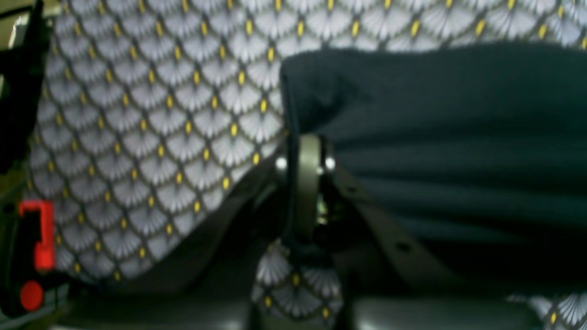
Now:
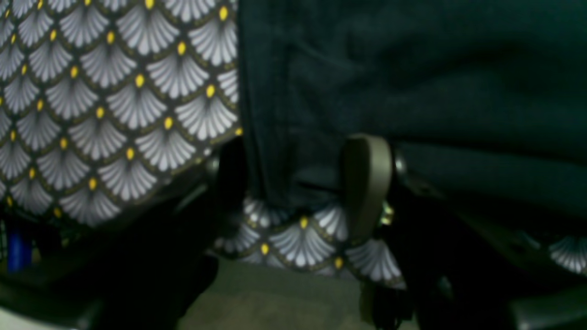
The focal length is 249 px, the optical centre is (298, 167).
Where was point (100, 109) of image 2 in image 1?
[151, 198]
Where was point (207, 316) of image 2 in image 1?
out of view
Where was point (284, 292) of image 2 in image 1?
out of view
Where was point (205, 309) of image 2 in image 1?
out of view
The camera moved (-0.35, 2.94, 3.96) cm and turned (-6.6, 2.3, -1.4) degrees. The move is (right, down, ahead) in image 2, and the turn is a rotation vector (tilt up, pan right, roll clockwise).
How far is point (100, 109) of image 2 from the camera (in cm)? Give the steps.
In image 1: (151, 198)
Lens distortion: small
Corrected for the turn = (151, 198) rotated by (6.6, -2.3, 1.4) degrees = (138, 166)
Parallax in y = 166 − 109 = 57 px
Pixels from centre = 166 − 167 = -1 px
Depth = (focal length × move down − pixels from centre × move ahead) / parallax = (249 × 2.94 − (-1) × 3.96) / 57 = (732.06 − (-3.96)) / 57 = 736.02 / 57 = 12.9 cm
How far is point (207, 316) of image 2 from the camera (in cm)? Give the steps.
In image 1: out of view, so can't triangulate
Depth by eye ≈ 95.7 cm
